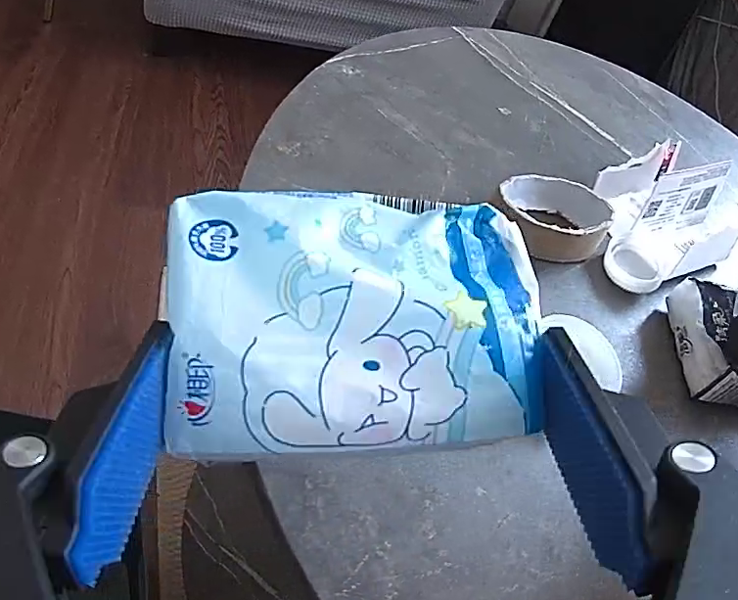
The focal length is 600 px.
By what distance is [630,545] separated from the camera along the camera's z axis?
7.2 cm

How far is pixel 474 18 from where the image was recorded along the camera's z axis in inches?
41.63

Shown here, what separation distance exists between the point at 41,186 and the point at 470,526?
855 millimetres

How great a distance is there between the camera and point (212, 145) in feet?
3.21

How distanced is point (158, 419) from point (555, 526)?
13.0 cm

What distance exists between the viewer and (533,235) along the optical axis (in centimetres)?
23.9

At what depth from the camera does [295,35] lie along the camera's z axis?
102.4 cm

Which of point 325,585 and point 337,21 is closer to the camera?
point 325,585

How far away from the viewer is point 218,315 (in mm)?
112

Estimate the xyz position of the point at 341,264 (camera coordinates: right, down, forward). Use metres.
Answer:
(-0.005, -0.007, 0.118)

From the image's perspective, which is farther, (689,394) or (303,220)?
(689,394)

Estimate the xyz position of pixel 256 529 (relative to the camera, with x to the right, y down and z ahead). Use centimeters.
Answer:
(-9.8, 21.2, 51.5)

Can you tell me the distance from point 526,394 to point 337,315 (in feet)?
0.13

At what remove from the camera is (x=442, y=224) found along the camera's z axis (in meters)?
0.13

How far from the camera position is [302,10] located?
975 mm

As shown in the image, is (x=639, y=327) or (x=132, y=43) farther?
(x=132, y=43)

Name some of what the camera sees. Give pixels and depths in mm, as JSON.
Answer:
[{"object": "table", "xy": [460, 558], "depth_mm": 161}]

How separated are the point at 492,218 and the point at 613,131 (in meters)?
0.27
